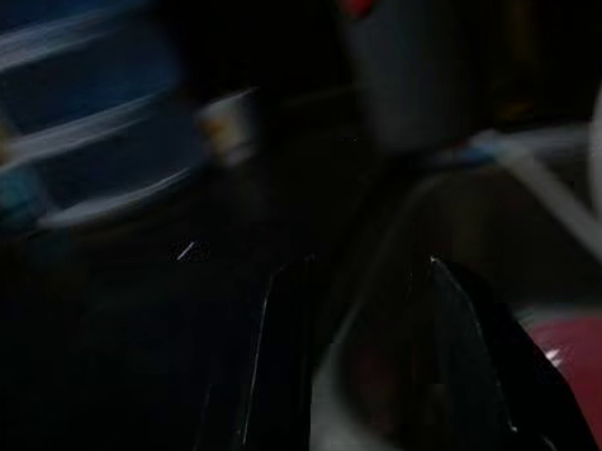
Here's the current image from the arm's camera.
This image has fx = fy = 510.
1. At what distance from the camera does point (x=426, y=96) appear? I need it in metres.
0.483 metres.
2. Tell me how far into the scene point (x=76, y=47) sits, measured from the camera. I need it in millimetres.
593 millimetres.
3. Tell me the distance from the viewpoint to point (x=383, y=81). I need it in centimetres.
49.1 centimetres.
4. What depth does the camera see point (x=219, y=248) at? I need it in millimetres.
427 millimetres.
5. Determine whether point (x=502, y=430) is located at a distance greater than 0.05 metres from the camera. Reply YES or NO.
YES.
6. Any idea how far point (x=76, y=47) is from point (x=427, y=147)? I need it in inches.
16.5 inches.
